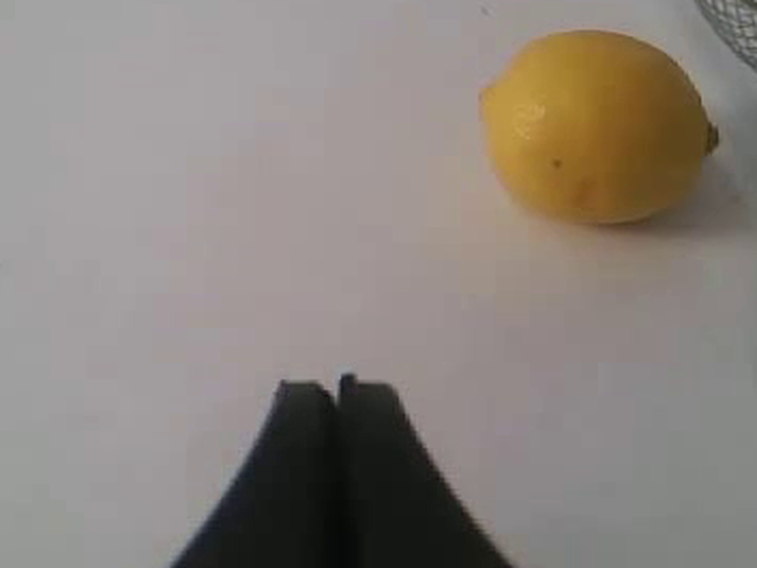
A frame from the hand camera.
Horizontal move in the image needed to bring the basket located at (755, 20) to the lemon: left.
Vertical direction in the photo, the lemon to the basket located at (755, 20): up.
